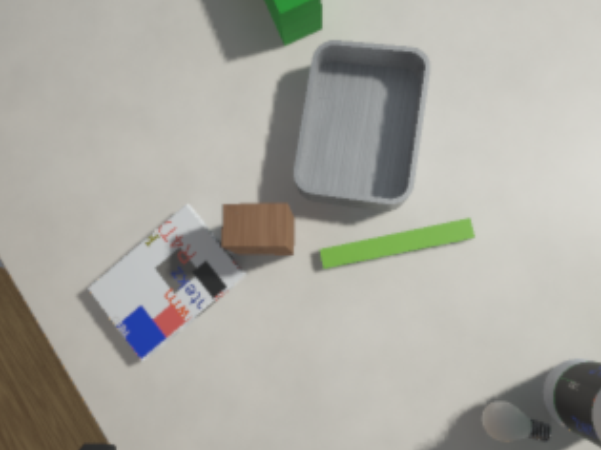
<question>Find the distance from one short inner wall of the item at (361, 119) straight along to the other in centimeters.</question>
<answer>10.0</answer>
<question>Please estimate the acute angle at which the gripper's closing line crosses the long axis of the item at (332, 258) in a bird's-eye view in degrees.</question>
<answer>13</answer>
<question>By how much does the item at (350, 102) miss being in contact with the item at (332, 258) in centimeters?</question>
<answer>1.6</answer>
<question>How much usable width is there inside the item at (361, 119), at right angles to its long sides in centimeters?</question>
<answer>7.2</answer>
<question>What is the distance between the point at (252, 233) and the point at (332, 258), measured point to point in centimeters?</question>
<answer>7.2</answer>
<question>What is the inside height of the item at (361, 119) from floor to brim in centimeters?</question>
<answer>2.5</answer>
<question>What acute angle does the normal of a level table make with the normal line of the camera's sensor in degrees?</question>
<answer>9</answer>
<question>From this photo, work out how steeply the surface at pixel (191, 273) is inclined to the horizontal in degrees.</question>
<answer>0</answer>
